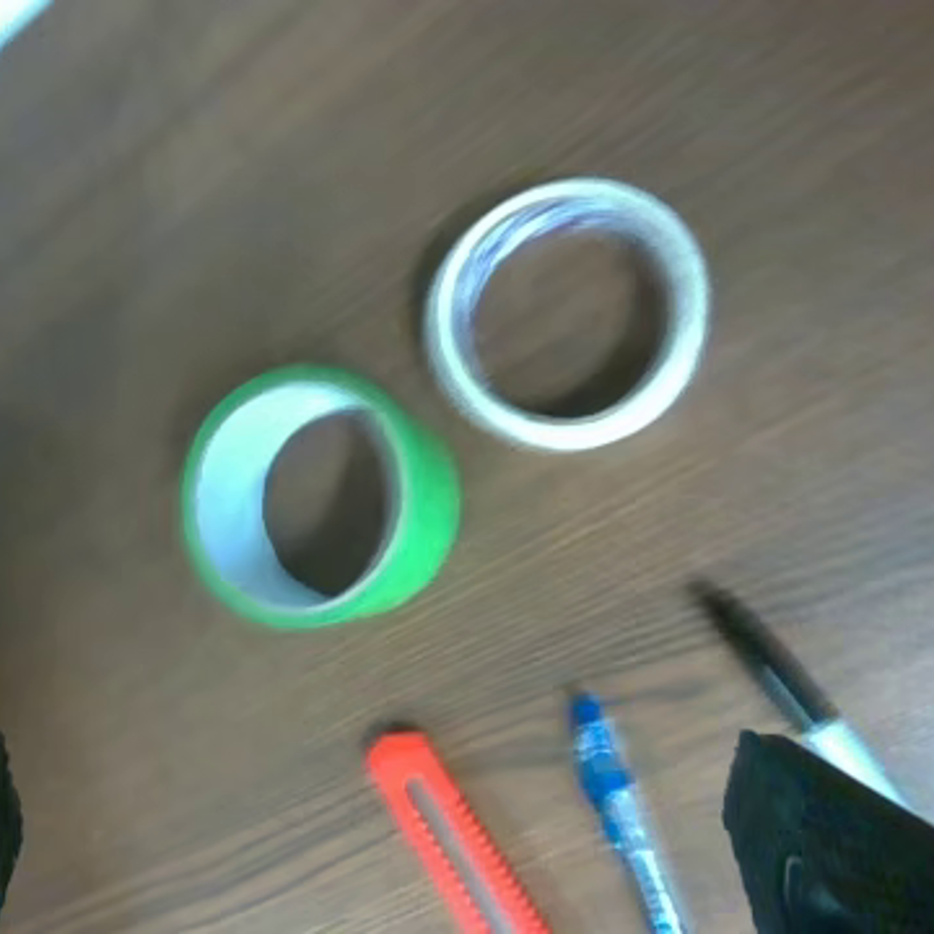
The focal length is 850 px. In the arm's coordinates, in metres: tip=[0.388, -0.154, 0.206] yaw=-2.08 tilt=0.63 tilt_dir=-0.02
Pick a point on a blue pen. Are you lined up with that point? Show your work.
Blue pen: at (603, 774)
Going straight down, the gripper lands at: (578, 630)
Gap right in the picture ≈ 0.008 m
Gap up in the picture ≈ -0.048 m
Picture right, in the arm's axes = (cos(yaw), sin(yaw)) = (cos(-2.08), sin(-2.08)) = (-0.487, -0.873)
Picture up, in the arm's axes = (-sin(yaw), cos(yaw)) = (0.873, -0.487)
Move = gap right × picture right + gap up × picture up = 0.008 × (-0.487, -0.873) + (-0.048) × (0.873, -0.487) = (-0.046, 0.016) m
New position = tip + move = (0.388, -0.154) + (-0.046, 0.016) = (0.342, -0.138) m
Length of the move = √((-0.046)² + 0.016²) = 0.049 m
Lined up (within 0.02 m)? 0.049 ≥ 0.02, so no
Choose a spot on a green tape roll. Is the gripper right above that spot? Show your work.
Green tape roll: at (302, 393)
Going straight down, the gripper lands at: (578, 630)
Gap right in the picture ≈ -0.091 m
Gap up in the picture ≈ 0.082 m
Picture right, in the arm's axes = (cos(yaw), sin(yaw)) = (cos(-2.08), sin(-2.08)) = (-0.487, -0.873)
Picture up, in the arm's axes = (-sin(yaw), cos(yaw)) = (0.873, -0.487)
Move = gap right × picture right + gap up × picture up = -0.091 × (-0.487, -0.873) + 0.082 × (0.873, -0.487) = (0.116, 0.040) m
New position = tip + move = (0.388, -0.154) + (0.116, 0.040) = (0.504, -0.114) m
Length of the move = √(0.116² + 0.040²) = 0.123 m
Lined up (within 0.02 m)? 0.123 ≥ 0.02, so no
